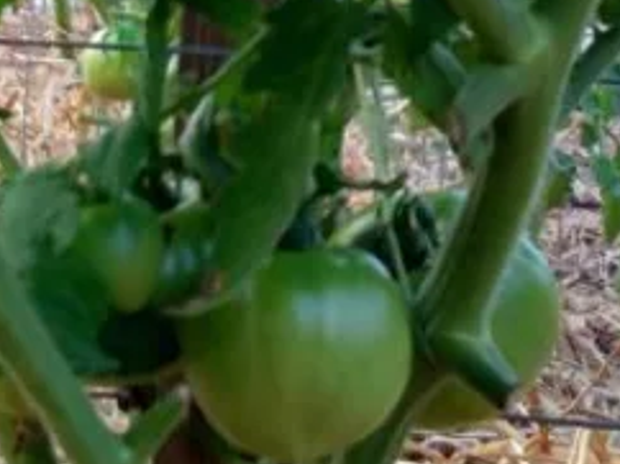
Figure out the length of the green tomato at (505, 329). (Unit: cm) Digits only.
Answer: 6.7
